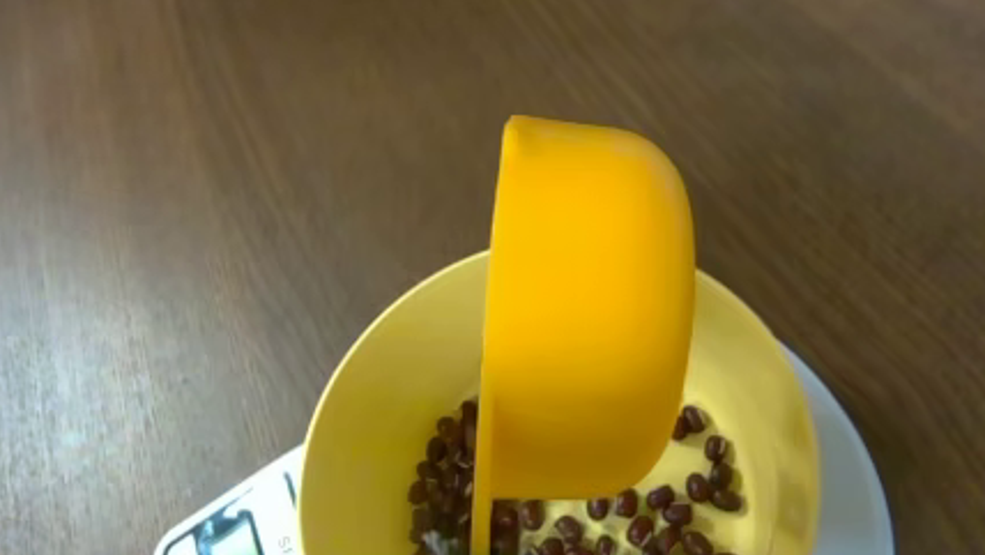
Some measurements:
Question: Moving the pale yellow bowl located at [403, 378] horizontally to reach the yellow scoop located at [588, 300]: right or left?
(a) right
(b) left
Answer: (a)

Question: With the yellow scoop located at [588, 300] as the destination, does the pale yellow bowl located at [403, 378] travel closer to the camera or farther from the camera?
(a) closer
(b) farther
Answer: (a)

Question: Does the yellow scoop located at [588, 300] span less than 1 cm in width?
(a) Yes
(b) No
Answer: (b)

